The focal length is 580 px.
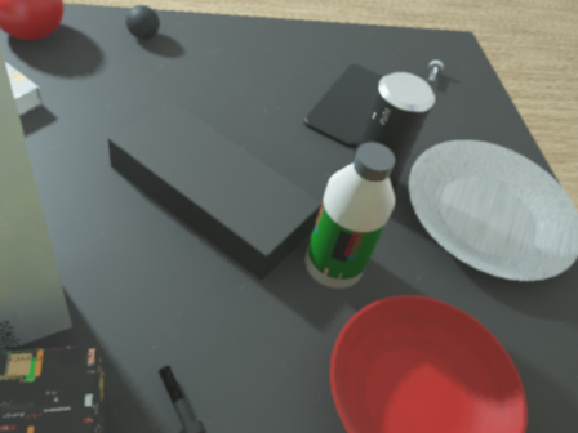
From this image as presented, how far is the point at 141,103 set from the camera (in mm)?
651

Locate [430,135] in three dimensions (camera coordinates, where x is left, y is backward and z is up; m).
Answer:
(-0.171, -0.698, 0.098)

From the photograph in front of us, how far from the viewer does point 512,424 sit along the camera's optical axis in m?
0.453

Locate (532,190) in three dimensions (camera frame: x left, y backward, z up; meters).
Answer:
(-0.276, -0.651, 0.030)

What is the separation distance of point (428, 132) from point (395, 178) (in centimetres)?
14.6

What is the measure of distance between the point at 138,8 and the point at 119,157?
0.759ft

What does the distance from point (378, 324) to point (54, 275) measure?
0.854 feet

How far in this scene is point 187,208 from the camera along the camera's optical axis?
538 millimetres

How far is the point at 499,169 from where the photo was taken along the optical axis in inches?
26.13

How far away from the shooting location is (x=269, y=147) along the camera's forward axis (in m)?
0.640

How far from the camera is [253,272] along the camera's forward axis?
1.740 ft

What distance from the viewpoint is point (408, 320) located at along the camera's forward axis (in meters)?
0.508

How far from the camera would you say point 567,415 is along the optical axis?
0.494m

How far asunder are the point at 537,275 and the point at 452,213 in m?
0.108

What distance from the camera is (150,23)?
698 mm

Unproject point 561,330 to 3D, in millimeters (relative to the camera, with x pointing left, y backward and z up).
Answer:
(-261, -549, -109)
